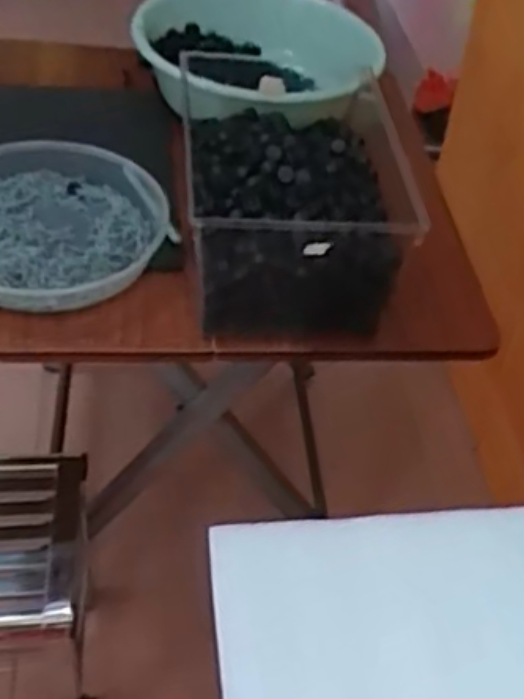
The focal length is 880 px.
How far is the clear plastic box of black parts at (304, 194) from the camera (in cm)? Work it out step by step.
Endpoints: (264, 57), (264, 339)
True size: about 28.7 cm
Size in pixels = 339 - 57 = 282 px
Depth = focal length * true size / size in pixels = 880 * 28.7 / 282 = 89.6 cm
